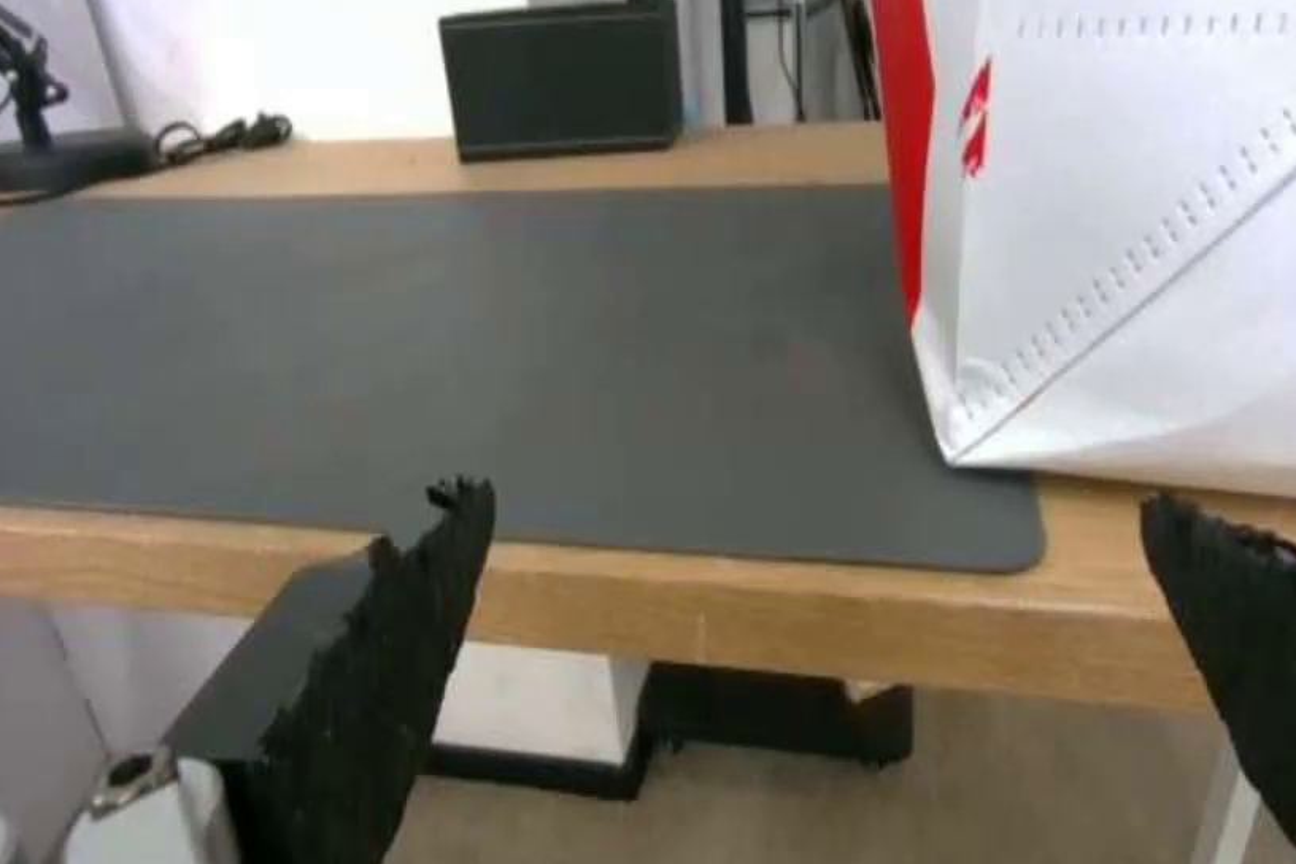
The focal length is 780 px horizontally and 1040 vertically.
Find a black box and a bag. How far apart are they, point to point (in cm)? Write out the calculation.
Black box: pixel (583, 77), depth ≈ 69.8 cm
Bag: pixel (1203, 169), depth ≈ 19.0 cm
Gap in the image plane ≈ 35.3 cm
Depth gap = 69.8 − 19.0 = 50.8 cm
Straight-line distance = √(gap in the image plane² + depth gap²) = √(35.3² + 50.8²) = 61.9 cm
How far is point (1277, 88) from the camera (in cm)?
18.0
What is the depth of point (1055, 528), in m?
0.223
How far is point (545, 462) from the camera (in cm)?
26.9
